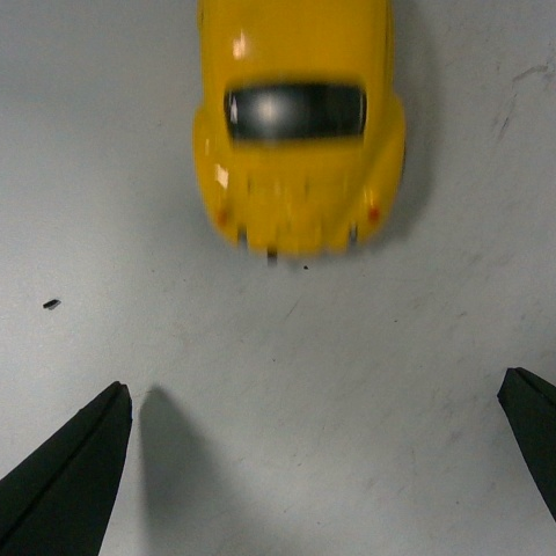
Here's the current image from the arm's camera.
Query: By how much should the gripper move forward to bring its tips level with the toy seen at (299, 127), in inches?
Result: Roughly 0.6 inches ahead of the tips.
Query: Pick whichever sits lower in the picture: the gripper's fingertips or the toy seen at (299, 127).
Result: In the picture, the gripper's fingertips appear lower than the toy seen at (299, 127).
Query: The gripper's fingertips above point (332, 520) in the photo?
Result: Yes.
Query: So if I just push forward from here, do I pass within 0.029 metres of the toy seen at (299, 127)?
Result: no
